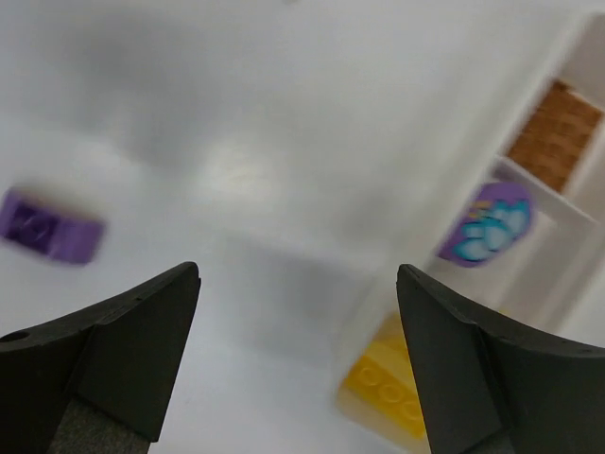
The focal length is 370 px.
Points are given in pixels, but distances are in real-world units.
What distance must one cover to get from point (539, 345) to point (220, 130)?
0.227 m

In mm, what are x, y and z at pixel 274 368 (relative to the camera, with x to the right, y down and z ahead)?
(-26, 103, 265)

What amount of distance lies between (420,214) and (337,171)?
0.065m

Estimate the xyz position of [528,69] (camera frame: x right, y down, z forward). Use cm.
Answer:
(15.0, -10.7, 25.3)

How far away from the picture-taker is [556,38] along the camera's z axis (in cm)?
25.6

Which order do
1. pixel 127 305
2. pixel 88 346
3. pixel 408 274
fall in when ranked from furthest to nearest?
1. pixel 408 274
2. pixel 127 305
3. pixel 88 346

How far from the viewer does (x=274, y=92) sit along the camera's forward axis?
252 mm

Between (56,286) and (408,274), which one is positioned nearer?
(408,274)

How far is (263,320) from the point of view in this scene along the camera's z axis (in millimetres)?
262

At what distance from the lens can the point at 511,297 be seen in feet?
0.843

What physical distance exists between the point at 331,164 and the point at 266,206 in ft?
0.176

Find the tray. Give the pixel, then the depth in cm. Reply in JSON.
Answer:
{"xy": [544, 192], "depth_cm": 23.6}

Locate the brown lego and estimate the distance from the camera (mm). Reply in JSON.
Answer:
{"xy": [556, 135], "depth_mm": 247}

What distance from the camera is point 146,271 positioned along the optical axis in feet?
0.840

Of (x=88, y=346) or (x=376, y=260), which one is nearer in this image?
(x=88, y=346)

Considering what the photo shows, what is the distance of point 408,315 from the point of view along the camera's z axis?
0.132m

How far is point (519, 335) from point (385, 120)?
0.202 metres

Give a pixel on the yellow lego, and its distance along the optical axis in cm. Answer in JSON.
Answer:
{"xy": [392, 383], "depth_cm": 22.2}

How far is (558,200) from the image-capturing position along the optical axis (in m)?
0.234

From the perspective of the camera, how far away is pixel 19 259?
0.252 metres
